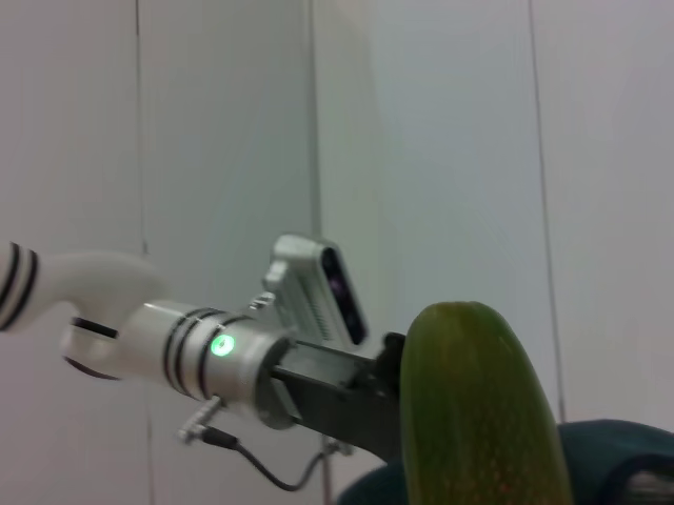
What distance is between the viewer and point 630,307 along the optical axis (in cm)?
54.1

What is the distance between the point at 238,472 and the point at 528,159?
3.247 feet

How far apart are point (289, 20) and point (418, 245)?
30.72 inches

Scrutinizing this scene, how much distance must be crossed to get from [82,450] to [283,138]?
2.539 ft

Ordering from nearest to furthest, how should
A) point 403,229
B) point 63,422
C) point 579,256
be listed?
point 579,256 < point 403,229 < point 63,422

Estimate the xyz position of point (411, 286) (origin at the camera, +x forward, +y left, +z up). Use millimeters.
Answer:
(906, -95, -44)

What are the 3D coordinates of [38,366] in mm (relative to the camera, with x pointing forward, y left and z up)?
(1295, 615, -223)

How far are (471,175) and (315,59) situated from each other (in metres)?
0.675

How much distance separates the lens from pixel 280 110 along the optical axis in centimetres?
140.9

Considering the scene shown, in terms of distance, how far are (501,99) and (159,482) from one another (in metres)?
1.062

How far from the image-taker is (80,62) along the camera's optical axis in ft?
4.424

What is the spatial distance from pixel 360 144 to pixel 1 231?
75.9 centimetres

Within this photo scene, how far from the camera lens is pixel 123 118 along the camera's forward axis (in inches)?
53.43

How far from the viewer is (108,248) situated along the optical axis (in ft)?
4.372

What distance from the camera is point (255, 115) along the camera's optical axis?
1401 millimetres

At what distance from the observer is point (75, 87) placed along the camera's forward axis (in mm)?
1342

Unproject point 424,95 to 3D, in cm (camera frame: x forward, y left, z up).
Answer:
(84.4, -10.7, 21.3)

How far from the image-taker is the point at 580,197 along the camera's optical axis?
58.7cm

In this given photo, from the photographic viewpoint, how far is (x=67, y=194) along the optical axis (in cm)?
132.4

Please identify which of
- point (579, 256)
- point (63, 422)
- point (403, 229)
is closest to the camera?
point (579, 256)

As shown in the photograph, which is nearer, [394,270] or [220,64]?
[394,270]

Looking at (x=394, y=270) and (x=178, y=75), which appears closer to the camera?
(x=394, y=270)

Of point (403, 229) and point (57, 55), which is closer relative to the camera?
point (403, 229)
